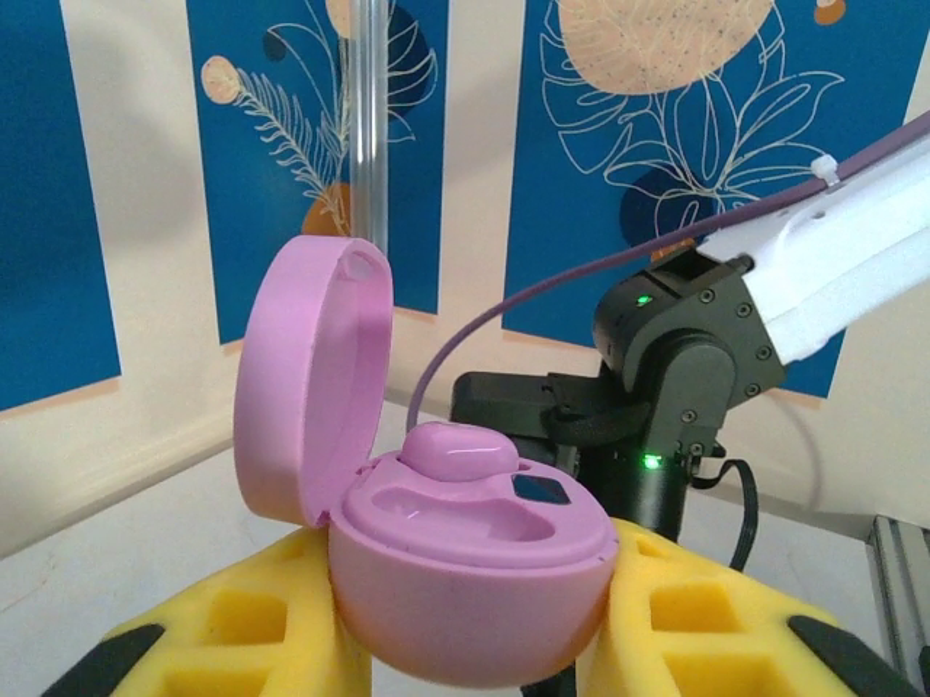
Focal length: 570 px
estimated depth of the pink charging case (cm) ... 6.6
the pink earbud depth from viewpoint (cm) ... 8.7
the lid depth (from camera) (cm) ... 7.7
